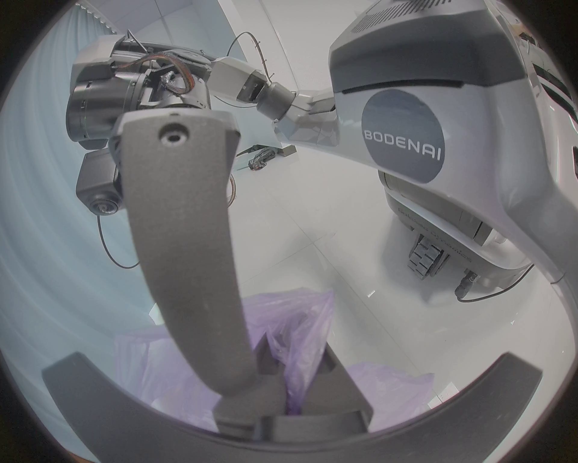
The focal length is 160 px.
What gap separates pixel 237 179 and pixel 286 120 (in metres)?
1.33

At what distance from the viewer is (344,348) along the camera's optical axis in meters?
0.30

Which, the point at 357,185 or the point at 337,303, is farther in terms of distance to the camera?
the point at 357,185

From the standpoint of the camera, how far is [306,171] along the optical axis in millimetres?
1024

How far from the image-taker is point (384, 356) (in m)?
0.25

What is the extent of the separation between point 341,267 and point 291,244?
0.21 metres

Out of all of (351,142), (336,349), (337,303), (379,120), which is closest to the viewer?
(379,120)

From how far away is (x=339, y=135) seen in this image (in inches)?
6.34

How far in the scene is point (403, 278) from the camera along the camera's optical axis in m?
0.36

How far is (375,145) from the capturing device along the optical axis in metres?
0.12

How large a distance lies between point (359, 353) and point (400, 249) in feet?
1.06

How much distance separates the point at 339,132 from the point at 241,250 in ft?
2.03

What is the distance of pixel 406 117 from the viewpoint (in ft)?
0.24

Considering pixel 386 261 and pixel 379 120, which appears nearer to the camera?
pixel 379 120

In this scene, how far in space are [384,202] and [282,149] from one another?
1140mm

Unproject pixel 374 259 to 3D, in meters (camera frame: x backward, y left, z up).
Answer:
(-0.433, -0.262, -0.083)

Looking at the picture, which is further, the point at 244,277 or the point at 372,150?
the point at 244,277

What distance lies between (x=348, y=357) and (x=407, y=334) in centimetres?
14.6

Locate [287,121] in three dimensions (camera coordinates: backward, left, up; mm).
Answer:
(-293, 2, 237)

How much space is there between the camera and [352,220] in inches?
22.69

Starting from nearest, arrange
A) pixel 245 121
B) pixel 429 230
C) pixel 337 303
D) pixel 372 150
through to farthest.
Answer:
pixel 372 150, pixel 429 230, pixel 337 303, pixel 245 121

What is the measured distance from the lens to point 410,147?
3.47 inches

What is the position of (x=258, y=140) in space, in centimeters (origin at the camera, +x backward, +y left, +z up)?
(-202.6, 43.4, 130.8)
